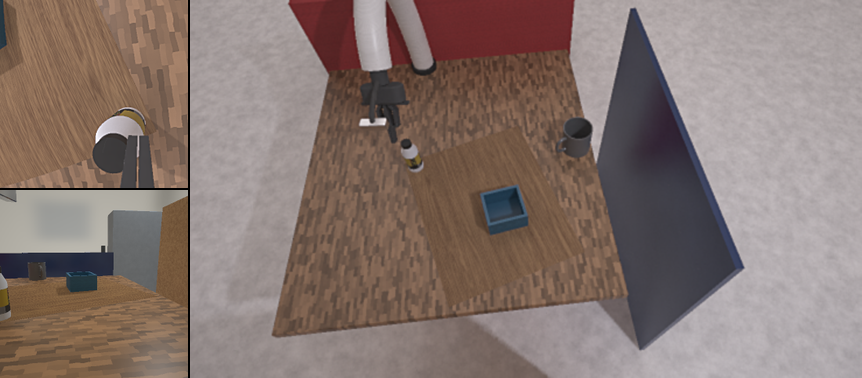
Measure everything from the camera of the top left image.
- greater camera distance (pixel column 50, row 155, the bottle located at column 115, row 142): pixel column 50, row 155
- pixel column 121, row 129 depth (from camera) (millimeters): 147
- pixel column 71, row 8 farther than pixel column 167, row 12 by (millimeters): 42
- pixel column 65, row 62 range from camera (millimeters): 264
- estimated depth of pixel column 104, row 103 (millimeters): 249
